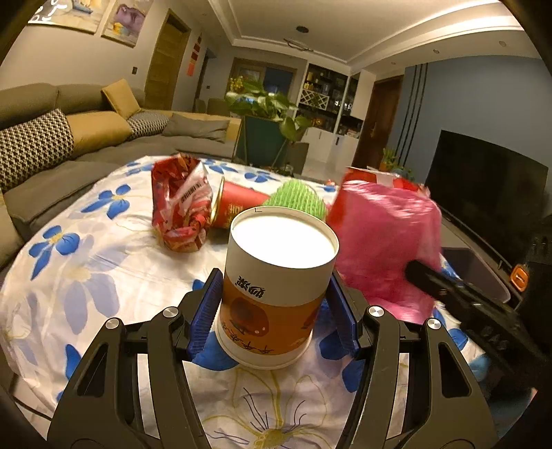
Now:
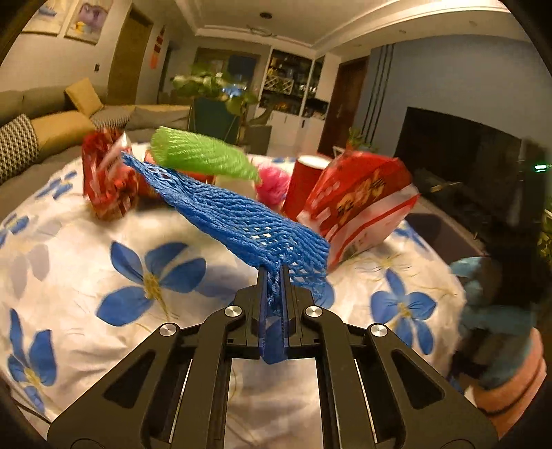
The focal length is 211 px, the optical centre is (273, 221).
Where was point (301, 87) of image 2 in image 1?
[336, 103]
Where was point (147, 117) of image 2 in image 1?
[185, 124]
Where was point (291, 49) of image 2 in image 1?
[327, 65]
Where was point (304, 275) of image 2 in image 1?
hidden
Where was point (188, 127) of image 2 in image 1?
[233, 143]
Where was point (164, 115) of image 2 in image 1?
[202, 123]
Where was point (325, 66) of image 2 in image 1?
[360, 83]
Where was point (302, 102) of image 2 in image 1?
[337, 119]
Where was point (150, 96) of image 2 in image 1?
[187, 102]
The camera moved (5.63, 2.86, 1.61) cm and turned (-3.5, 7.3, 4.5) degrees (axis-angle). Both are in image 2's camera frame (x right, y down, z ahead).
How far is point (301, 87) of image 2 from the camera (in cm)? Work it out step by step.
Match in image 1: (336, 103)
Lens distortion: too large to triangulate
Depth by eye ≈ 411.8 cm
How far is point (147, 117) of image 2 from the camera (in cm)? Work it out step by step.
Match in image 1: (185, 124)
Lens distortion: too large to triangulate
Depth by eye ≈ 155.2 cm
